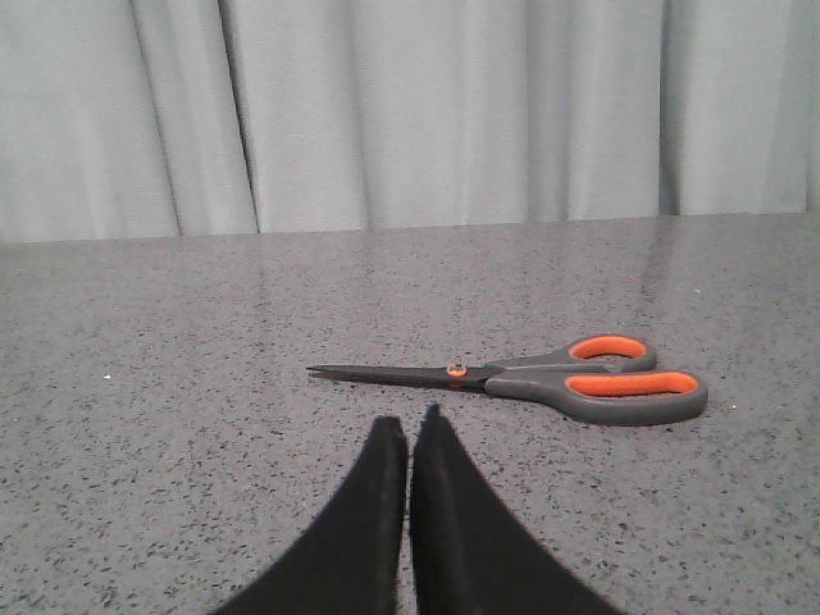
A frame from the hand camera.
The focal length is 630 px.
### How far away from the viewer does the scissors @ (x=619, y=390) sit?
0.317 metres

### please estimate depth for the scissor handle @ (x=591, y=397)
0.299 metres

